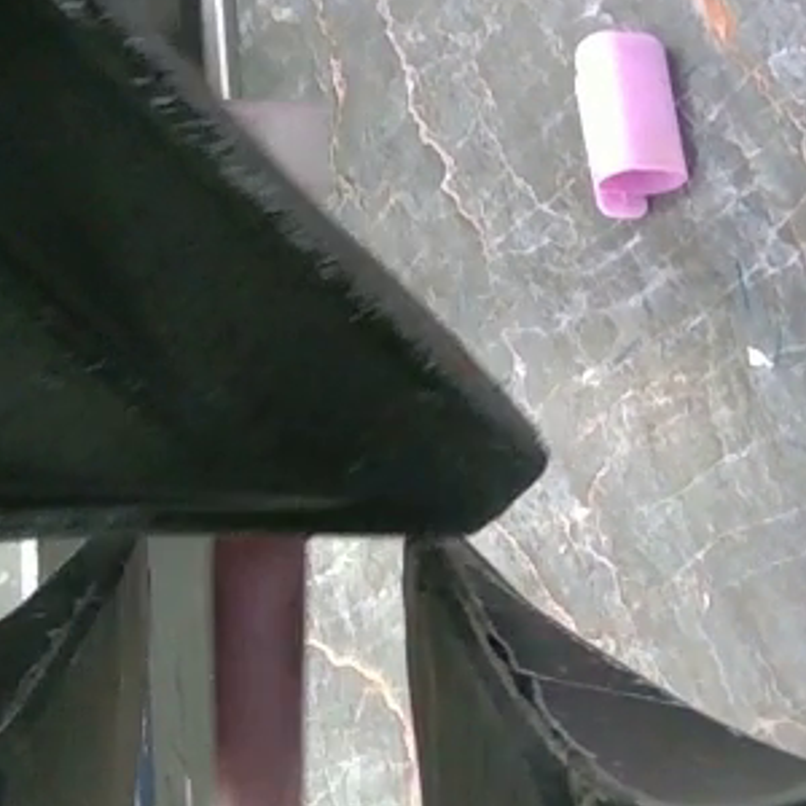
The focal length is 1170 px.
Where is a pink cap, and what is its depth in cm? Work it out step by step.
Location: (624, 81)
Edge pixels: (614, 32), (646, 212)
Apparent span = sqrt((646 - 614)^2 + (212 - 32)^2) = 183 px
True span: about 4.5 cm
Distance from the camera = focal length * true span / apparent span = 1170 * 4.5 / 183 = 28.8 cm
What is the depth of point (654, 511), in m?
0.29
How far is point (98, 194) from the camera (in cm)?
10.1
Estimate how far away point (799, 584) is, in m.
0.26
